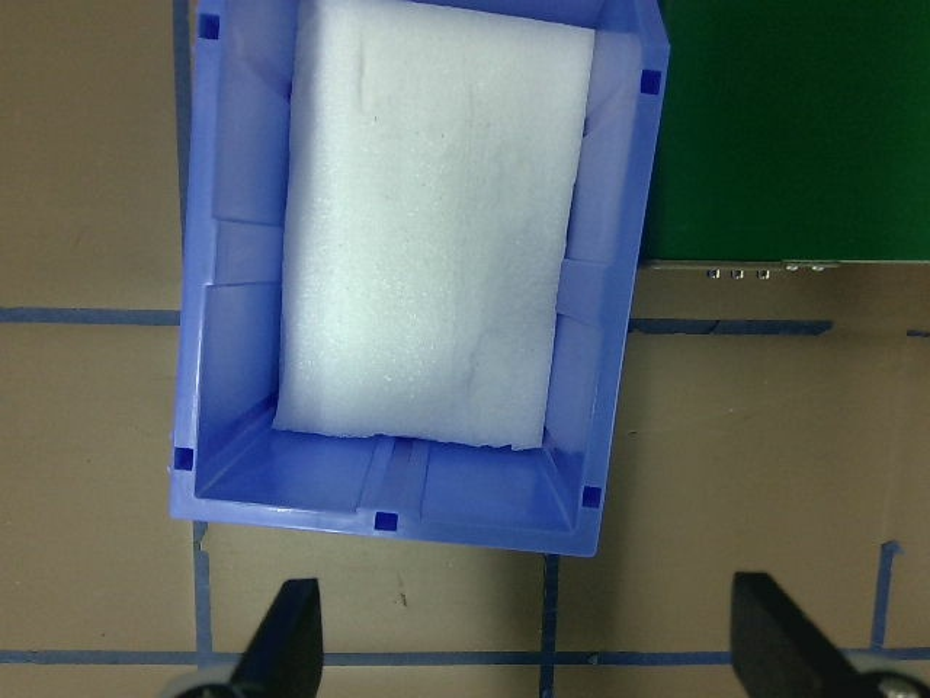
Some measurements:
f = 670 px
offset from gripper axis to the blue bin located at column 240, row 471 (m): 0.132 to the left; 0.026 down
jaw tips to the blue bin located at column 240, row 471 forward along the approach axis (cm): 18.5
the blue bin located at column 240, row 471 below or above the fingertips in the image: above
